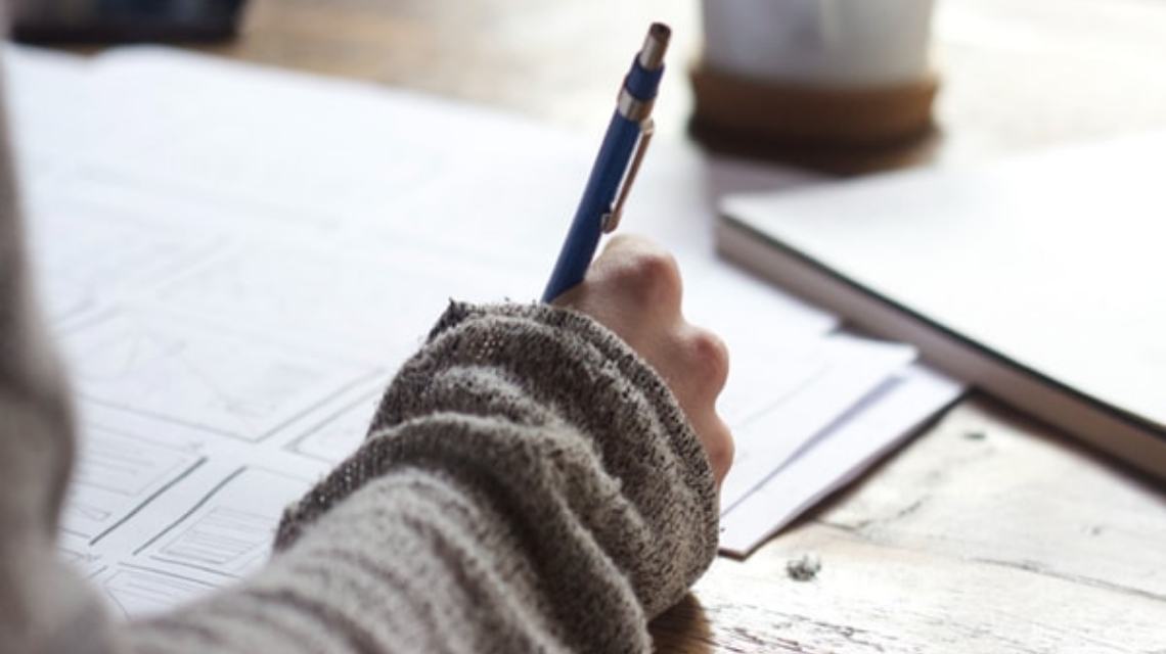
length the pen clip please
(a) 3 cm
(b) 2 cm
a
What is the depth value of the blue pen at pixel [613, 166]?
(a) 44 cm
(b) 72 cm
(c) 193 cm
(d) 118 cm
b
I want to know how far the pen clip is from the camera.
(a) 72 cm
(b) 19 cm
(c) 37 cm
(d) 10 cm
a
